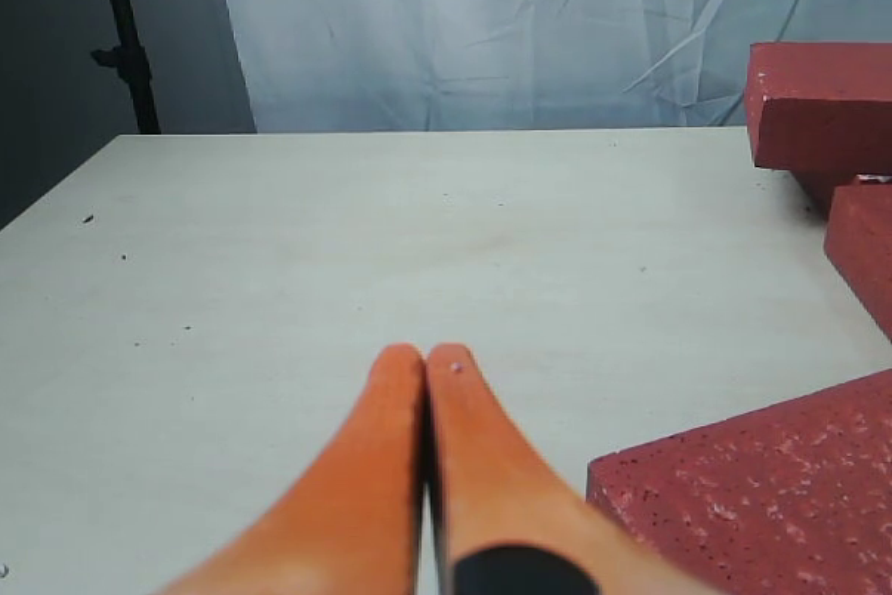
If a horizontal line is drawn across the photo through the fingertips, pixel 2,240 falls above it.
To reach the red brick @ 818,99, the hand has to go right.
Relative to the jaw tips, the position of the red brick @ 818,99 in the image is higher.
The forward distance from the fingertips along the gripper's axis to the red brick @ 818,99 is 34.6 centimeters.
